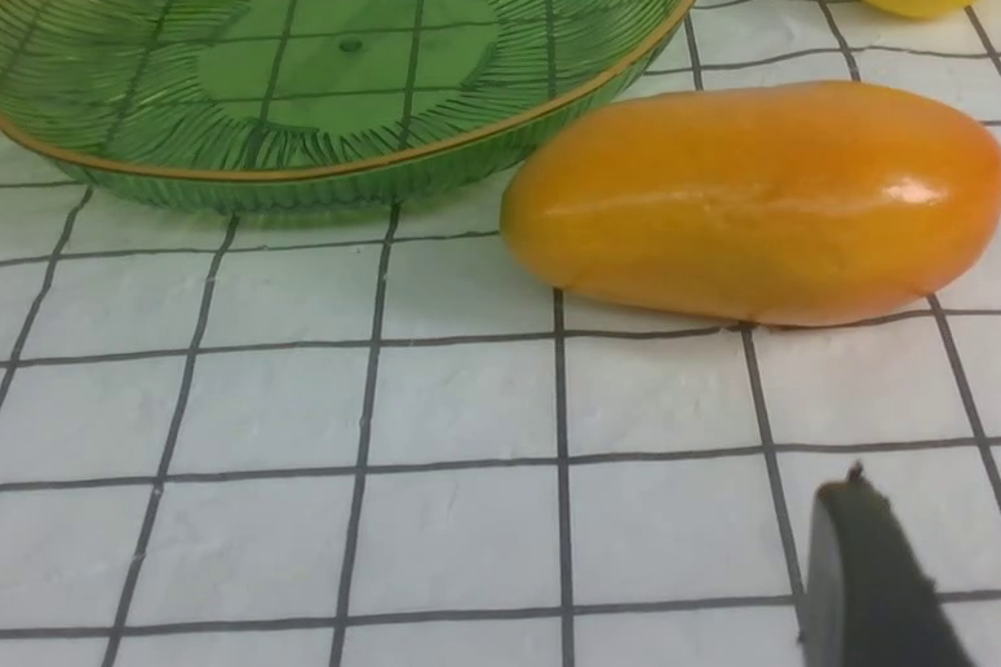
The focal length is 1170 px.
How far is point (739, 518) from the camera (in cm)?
25.5
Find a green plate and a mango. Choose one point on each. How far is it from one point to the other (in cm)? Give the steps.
Green plate: pixel (291, 177), depth ≈ 30.1 cm
Mango: pixel (754, 199), depth ≈ 26.5 cm
Gap in the image plane ≈ 11.2 cm
Depth gap = 30.1 - 26.5 = 3.6 cm
Total distance = √(gap in the image plane² + depth gap²) = √(11.2² + 3.6²) = 11.8 cm
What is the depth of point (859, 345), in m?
0.289
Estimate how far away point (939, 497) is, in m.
0.255
